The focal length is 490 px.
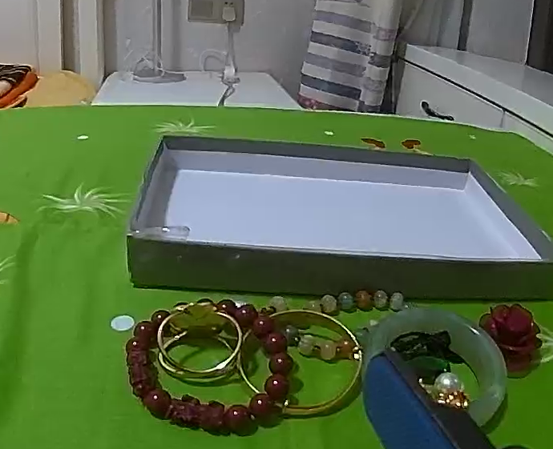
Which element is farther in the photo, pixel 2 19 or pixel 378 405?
pixel 2 19

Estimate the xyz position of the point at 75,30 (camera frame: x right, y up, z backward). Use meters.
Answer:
(-0.589, 0.600, -1.339)

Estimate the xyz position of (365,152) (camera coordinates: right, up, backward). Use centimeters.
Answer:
(8.0, 6.3, -43.4)

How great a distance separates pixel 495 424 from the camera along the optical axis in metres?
0.22

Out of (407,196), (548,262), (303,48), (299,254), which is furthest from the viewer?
(303,48)

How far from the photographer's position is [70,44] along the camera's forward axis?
1358mm

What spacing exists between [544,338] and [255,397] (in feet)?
0.65

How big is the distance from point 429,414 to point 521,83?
0.86 m

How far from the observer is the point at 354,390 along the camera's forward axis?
23.2 cm

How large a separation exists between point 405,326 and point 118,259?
0.583 feet

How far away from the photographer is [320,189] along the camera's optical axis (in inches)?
16.36

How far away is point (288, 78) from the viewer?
5.177 feet

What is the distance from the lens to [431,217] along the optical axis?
0.40 m

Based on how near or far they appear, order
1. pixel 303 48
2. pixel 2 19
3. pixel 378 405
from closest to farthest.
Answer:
1. pixel 378 405
2. pixel 2 19
3. pixel 303 48

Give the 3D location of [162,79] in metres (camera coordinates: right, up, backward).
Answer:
(-0.324, 0.427, -1.382)

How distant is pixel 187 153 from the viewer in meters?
0.42

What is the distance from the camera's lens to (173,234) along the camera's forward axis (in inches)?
12.85

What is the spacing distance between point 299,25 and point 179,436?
4.916 feet

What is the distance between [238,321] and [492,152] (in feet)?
1.58

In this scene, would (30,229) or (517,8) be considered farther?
(517,8)

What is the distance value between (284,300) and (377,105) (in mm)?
930

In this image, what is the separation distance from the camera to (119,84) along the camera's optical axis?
1.31 meters

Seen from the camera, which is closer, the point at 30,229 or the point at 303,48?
the point at 30,229
